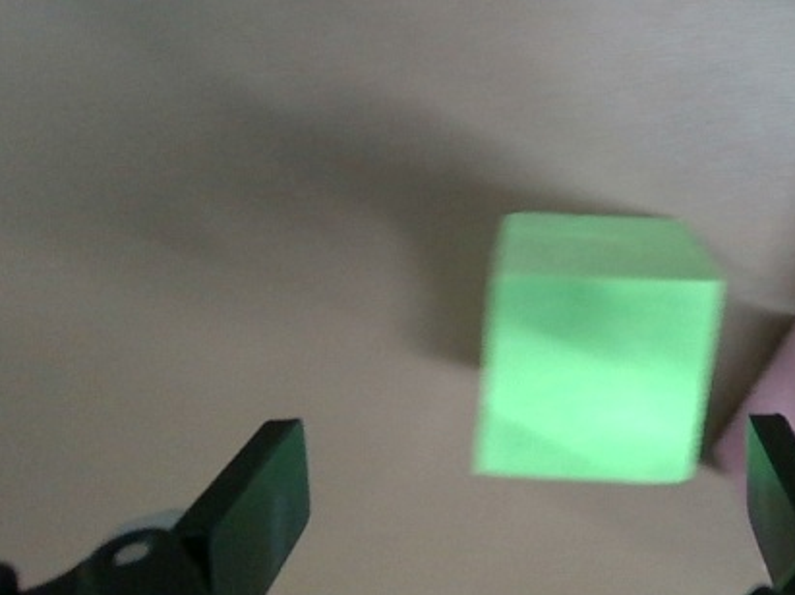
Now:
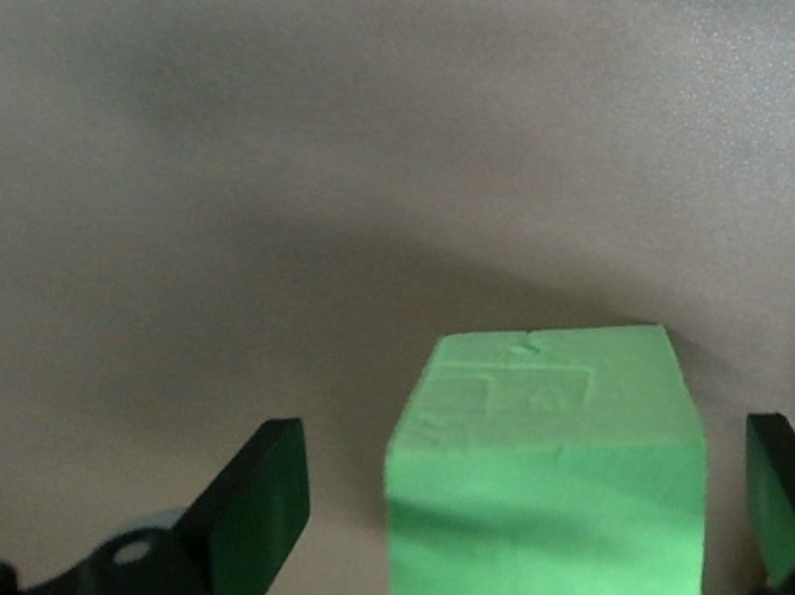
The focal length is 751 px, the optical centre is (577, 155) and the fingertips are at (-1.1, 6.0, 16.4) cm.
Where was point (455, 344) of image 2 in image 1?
[523, 219]
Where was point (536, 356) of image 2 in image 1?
[586, 231]
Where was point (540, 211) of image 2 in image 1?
[591, 125]
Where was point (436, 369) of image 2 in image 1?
[512, 233]
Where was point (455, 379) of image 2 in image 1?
[528, 240]
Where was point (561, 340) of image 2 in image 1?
[604, 222]
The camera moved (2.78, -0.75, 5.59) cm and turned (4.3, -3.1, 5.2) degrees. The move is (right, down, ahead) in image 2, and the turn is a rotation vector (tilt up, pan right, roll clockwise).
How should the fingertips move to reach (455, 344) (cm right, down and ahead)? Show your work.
Same point in image 1: (523, 219)
Lens distortion: small
With the camera's turn undone = (523, 219) rotated by (-4.3, 3.1, -5.2) degrees = (572, 279)
Disparity in x = 572 - 455 = 117 px
Pixels from centre = 572 - 577 = -5 px
Depth = (focal length * move right - pixels from centre * move ahead) / disparity = (751 * 2.78 - (-5) * 5.59) / 117 = (2087.78 - (-27.95)) / 117 = 2115.73 / 117 = 18.1 cm
Right of the camera = (x - centre x) * depth / focal length = (455 - 577) * 18.1 / 751 = -2.9 cm
Down from the camera = (y - centre y) * depth / focal length = (344 - 155) * 18.1 / 751 = 4.6 cm
Offset = (right, down, depth) - fingertips = (-2.9, 4.6, 18.1) - (-1.1, 6.0, 16.4) = (-1.8, -1.4, 1.7) cm
Would the fingertips close on that exact spot? no
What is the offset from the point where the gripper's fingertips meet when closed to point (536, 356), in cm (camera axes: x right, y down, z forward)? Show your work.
Same point in image 1: (586, 231)
Lens distortion: small
With the camera's turn undone = (586, 231) rotated by (-4.3, 3.1, -5.2) degrees = (637, 286)
Disparity in x = 637 - 536 = 101 px
Pixels from centre = 637 - 577 = 60 px
Depth = (focal length * move right - pixels from centre * move ahead) / disparity = (751 * 2.78 - 60 * 5.59) / 101 = (2087.78 - 335.4) / 101 = 1752.38 / 101 = 17.4 cm
Right of the camera = (x - centre x) * depth / focal length = (536 - 577) * 17.4 / 751 = -0.9 cm
Down from the camera = (y - centre y) * depth / focal length = (356 - 155) * 17.4 / 751 = 4.7 cm
Offset = (right, down, depth) - fingertips = (-0.9, 4.7, 17.4) - (-1.1, 6.0, 16.4) = (0.2, -1.3, 1.0) cm
Would the fingertips close on that exact spot? maybe
